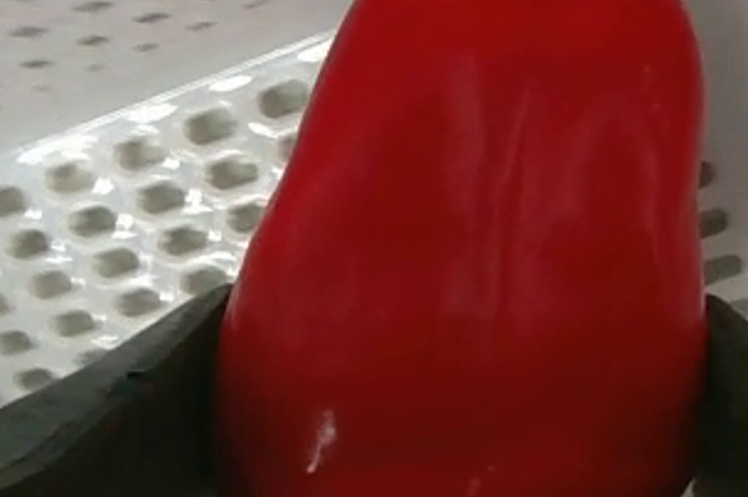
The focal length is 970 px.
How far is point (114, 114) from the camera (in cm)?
18.0
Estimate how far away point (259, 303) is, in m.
0.11
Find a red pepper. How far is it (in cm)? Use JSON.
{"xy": [461, 350], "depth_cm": 10.9}
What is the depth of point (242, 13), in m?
0.15
